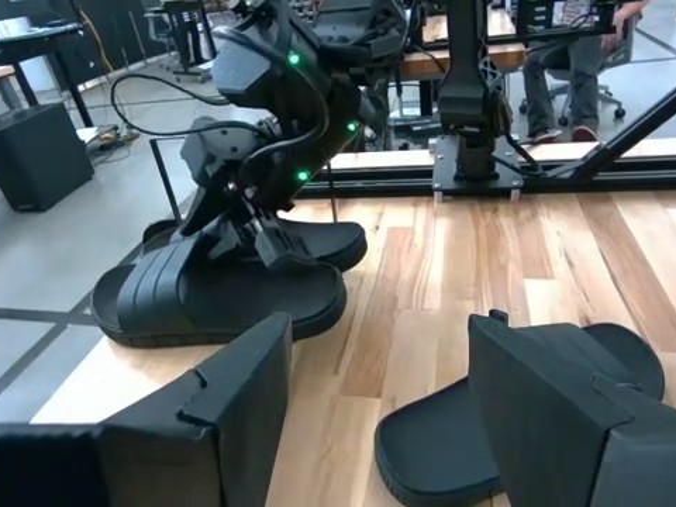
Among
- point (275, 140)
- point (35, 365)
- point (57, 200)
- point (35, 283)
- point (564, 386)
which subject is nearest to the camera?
point (564, 386)

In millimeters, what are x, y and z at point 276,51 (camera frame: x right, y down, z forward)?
(-43, -143, 325)

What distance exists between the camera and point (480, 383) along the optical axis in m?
0.094

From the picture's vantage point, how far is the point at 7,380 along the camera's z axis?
1824 mm

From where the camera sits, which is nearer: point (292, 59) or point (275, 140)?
point (292, 59)

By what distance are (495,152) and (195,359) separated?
20.89 inches

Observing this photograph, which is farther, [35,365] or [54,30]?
[54,30]

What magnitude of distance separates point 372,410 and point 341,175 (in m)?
0.468

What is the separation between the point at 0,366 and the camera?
190.4 cm

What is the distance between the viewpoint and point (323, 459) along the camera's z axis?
1.159 ft

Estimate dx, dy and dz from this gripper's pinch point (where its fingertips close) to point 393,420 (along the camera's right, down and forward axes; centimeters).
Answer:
(3.0, 10.5, 22.9)

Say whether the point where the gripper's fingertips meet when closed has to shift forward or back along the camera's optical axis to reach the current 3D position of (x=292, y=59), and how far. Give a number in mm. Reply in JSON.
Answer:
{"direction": "forward", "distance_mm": 220}

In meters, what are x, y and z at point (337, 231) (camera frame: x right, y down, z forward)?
(-0.001, -0.023, 0.485)

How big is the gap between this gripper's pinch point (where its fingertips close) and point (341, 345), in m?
0.354

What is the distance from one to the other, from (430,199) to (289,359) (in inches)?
24.15

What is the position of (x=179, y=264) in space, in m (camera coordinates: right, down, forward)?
(-0.146, 0.010, 0.421)

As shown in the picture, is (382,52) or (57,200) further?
(57,200)

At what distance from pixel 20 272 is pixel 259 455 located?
3025mm

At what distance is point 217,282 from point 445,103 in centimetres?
38.3

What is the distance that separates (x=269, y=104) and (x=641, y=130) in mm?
500

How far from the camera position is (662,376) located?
13.22 inches

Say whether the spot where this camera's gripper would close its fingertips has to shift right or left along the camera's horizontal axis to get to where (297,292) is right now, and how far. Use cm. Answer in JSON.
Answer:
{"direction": "left", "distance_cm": 4.8}

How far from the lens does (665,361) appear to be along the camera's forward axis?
1.251ft

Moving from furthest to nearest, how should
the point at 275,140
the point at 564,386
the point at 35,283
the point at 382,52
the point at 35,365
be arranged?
the point at 35,283, the point at 35,365, the point at 275,140, the point at 382,52, the point at 564,386

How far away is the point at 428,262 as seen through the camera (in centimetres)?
55.2

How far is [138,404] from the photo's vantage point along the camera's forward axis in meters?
0.065

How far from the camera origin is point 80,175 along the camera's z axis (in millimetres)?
3537
